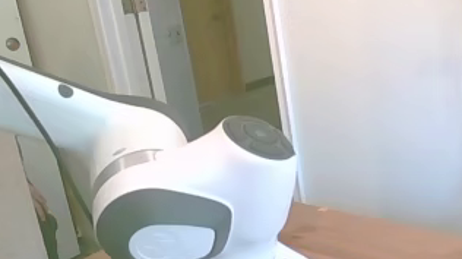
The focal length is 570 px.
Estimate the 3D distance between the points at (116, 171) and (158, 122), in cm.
7.8
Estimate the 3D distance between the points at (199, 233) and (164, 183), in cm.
5.1
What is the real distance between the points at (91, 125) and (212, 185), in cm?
14.1
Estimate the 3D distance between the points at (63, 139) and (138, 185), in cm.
11.9
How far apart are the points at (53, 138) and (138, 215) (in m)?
0.135
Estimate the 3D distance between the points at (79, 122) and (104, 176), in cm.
7.4
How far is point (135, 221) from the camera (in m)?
0.451
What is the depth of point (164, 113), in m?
0.561
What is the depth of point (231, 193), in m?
0.488
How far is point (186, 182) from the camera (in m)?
0.472
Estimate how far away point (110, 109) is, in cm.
53.6
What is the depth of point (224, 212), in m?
0.482
